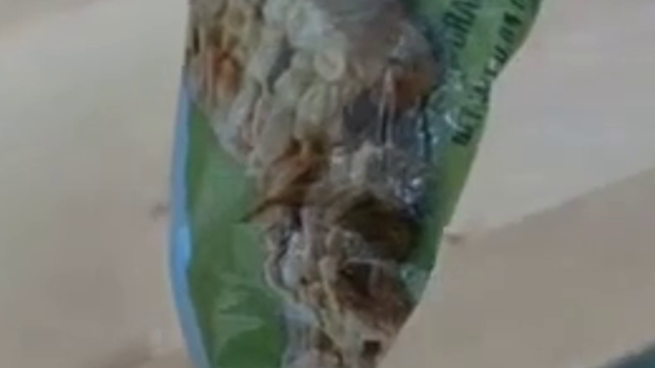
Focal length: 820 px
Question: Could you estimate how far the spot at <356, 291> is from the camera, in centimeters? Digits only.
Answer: 8.3

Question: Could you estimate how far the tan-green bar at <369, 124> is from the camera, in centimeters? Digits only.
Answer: 8.3

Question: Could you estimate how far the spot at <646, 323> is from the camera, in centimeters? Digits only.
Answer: 26.7

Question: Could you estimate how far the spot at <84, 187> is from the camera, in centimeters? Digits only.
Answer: 20.5

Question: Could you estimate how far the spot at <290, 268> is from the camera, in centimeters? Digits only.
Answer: 8.2

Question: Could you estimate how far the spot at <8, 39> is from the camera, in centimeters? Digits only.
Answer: 19.8

